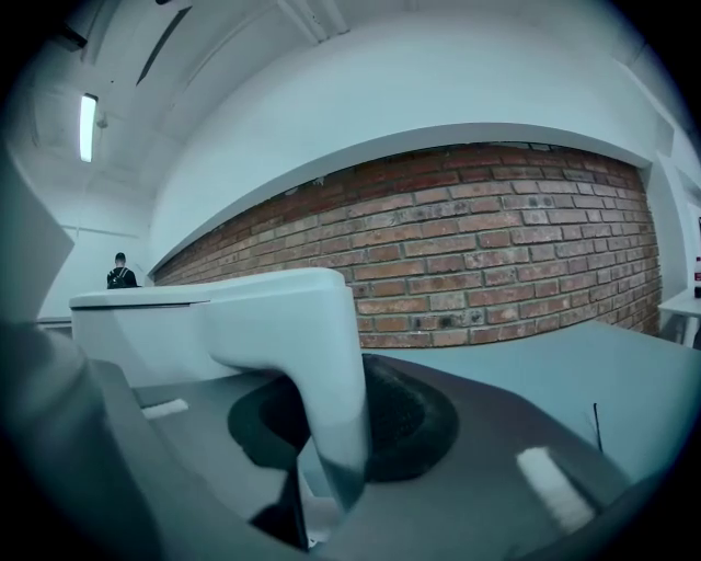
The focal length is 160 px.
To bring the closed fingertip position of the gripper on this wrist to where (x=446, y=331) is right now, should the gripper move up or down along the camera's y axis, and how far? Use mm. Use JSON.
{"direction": "down", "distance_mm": 126}

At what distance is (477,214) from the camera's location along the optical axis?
1.438 feet

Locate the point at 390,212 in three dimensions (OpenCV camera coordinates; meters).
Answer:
(0.140, -0.218, 0.541)

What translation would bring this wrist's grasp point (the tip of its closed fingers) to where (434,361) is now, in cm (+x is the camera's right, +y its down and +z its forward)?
(24.2, 18.7, 29.4)

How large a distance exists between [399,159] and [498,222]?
0.413 m

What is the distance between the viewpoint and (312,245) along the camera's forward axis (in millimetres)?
646

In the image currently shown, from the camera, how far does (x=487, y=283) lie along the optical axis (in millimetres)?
423

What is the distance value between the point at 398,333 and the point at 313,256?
422 millimetres

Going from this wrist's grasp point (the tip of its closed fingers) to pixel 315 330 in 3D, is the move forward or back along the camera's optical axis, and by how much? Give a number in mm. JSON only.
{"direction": "back", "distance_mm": 46}

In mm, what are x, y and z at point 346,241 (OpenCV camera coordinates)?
(-13, -122, 594)

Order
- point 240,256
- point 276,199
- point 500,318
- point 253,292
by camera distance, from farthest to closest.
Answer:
point 240,256
point 276,199
point 500,318
point 253,292

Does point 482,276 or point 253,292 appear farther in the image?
point 482,276

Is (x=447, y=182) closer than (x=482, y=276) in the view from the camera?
No

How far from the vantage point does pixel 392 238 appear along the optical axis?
21.09 inches

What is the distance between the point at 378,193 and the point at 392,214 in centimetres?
9.9

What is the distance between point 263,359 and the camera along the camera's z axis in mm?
63

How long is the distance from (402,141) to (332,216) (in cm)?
36.3

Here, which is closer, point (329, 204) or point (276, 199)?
point (329, 204)

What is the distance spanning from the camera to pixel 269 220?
740 millimetres

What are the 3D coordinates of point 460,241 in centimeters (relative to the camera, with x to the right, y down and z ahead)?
(34.7, -10.5, 45.7)

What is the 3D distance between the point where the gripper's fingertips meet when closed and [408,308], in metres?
0.450

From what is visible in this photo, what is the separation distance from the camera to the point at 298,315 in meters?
0.061

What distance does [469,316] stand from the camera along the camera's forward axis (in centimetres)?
44.0

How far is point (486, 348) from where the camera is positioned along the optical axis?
1.248ft

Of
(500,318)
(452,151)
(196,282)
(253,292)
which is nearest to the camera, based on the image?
(253,292)

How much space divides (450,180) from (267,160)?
0.730 m

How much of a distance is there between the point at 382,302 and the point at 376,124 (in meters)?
0.595
